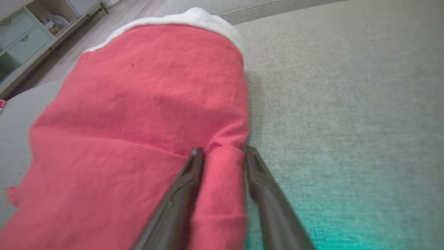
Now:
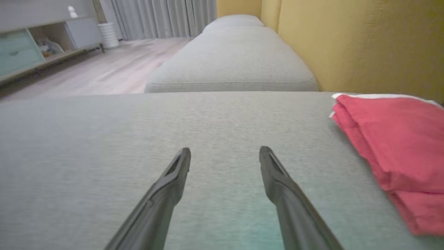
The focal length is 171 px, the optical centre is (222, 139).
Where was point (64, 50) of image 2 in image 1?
[69, 21]
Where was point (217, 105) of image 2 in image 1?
[259, 43]
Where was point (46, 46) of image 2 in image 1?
[51, 22]
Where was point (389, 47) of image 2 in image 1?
out of view
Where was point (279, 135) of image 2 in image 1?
[405, 85]
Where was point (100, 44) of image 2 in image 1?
[101, 4]
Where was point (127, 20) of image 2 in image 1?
out of view
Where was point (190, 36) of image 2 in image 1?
out of view
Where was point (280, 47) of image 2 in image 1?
out of view
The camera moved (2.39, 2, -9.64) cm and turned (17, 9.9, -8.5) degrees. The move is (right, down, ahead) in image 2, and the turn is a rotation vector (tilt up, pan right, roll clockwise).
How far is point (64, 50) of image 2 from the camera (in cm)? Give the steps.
Same point in image 1: (69, 21)
Lens distortion: too large to triangulate
Depth: about 205.9 cm
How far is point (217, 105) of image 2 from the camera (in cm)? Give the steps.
Same point in image 1: (259, 43)
Lens distortion: small
With the camera's turn undone = (259, 43) rotated by (-17, -9.9, 8.5) degrees = (235, 107)
Parallax in x = 235 - 217 = 18 px
Pixels from centre = 235 - 222 = 13 px
Depth = (focal length * move right - pixels from centre * move ahead) / parallax = (171 * 2.39 - 13 * (-9.64)) / 18 = (408.69 - (-125.32)) / 18 = 534.01 / 18 = 29.7 cm
